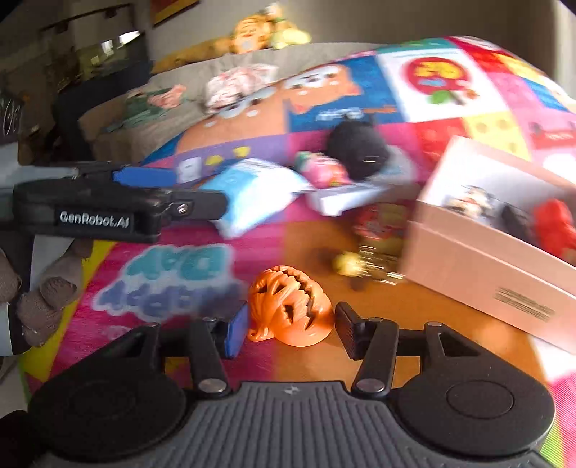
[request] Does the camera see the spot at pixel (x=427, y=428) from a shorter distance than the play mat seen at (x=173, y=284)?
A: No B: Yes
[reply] B
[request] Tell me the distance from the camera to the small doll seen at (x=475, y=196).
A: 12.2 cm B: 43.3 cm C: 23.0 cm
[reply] C
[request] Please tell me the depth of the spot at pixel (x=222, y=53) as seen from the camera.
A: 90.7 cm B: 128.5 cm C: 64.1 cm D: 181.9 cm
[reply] B
